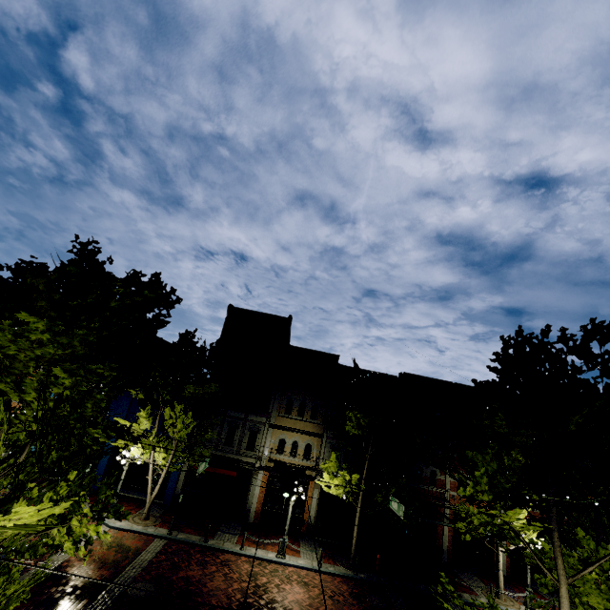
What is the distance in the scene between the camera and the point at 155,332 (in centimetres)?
2430

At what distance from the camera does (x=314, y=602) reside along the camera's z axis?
13.5 meters

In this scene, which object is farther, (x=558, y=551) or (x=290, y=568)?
(x=290, y=568)

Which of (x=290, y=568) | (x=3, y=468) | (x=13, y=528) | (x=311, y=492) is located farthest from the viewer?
(x=311, y=492)

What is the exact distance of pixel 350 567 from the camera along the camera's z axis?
1700 centimetres

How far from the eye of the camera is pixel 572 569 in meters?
6.22

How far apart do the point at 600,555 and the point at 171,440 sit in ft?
68.1

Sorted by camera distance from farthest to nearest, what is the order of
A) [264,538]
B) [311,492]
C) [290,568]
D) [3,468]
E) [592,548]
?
1. [311,492]
2. [264,538]
3. [290,568]
4. [592,548]
5. [3,468]

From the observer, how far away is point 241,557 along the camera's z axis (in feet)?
52.7

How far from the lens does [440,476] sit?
72.5 ft

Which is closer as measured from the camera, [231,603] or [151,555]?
[231,603]

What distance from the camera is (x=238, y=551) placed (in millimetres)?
16266

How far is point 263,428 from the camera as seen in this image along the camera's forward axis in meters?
22.6

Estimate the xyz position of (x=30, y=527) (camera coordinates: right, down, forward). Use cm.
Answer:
(-389, 315, 432)

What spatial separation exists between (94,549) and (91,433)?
1431 centimetres

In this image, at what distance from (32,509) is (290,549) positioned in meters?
17.7

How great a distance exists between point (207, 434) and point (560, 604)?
1692cm

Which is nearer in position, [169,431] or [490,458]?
[490,458]

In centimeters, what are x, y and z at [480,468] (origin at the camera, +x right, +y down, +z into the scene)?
(362, 337, 628)

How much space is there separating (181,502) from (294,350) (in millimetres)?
12933

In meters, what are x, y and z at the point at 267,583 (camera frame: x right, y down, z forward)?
(-1.76, 13.00, 14.22)

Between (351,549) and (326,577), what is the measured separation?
4285mm

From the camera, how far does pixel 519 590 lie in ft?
61.0
